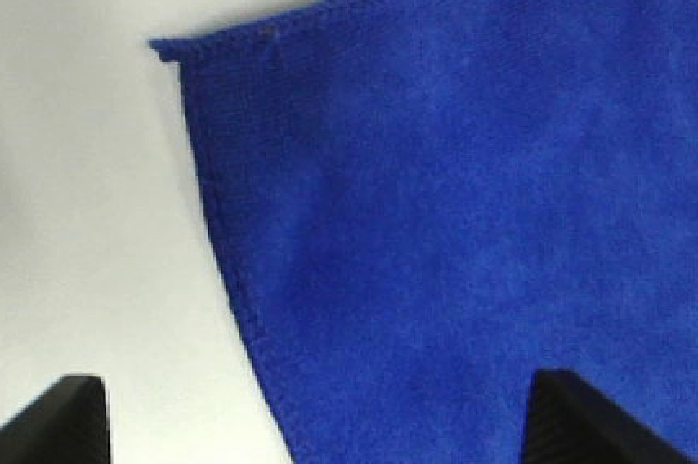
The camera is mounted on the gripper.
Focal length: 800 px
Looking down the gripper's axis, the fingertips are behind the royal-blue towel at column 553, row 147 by one hundred millimetres.
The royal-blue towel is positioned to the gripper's right.
